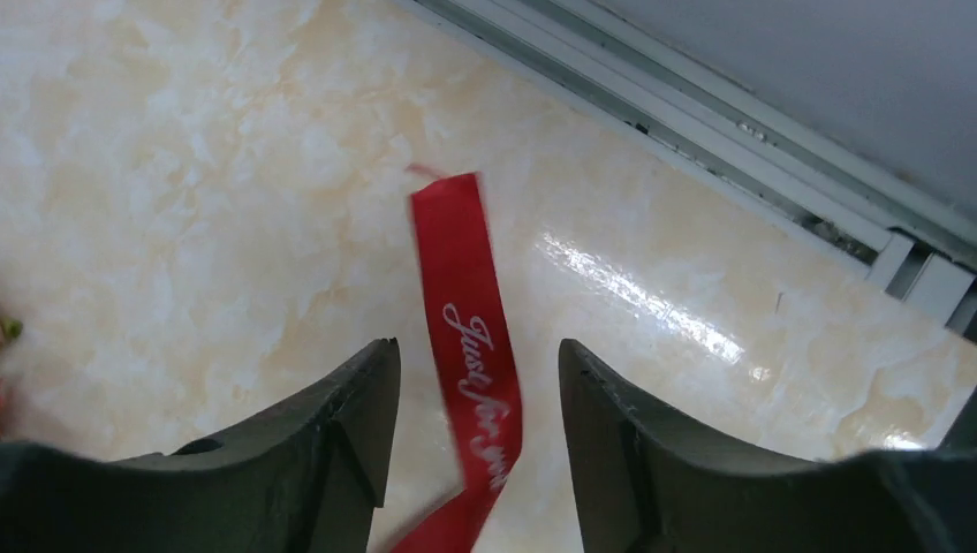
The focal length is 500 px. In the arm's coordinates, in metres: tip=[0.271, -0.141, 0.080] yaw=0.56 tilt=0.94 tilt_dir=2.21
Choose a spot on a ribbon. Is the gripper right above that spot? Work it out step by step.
Ribbon: at (462, 300)
Going straight down, the gripper lands at: (494, 338)
Error right in the picture ≈ -0.014 m
Error up in the picture ≈ 0.016 m
Picture right, in the arm's axes = (cos(yaw), sin(yaw)) = (cos(0.56), sin(0.56)) = (0.847, 0.531)
Picture up, in the arm's axes = (-sin(yaw), cos(yaw)) = (-0.531, 0.847)
Move = error right × picture right + error up × picture up = -0.014 × (0.847, 0.531) + 0.016 × (-0.531, 0.847) = (-0.020, 0.006) m
Goal = tip + move = (0.271, -0.141) + (-0.020, 0.006) = (0.251, -0.135) m
Distance to move = √((-0.020)² + 0.006²) = 0.021 m
Lined up (within 0.02 m)? 0.021 ≥ 0.02, so no
